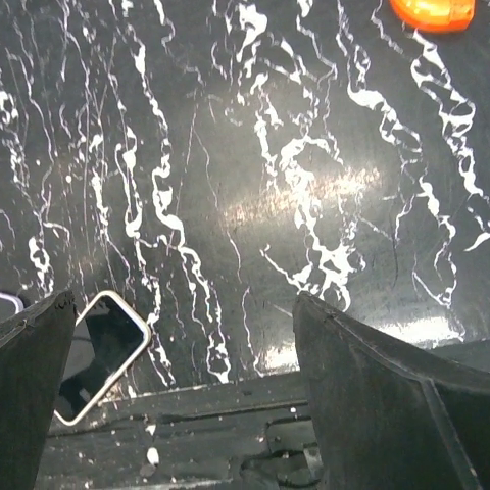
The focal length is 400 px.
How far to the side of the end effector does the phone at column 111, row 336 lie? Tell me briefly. Estimate: 0.079 meters to the left.
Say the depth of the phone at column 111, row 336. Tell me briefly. 0.431 meters.
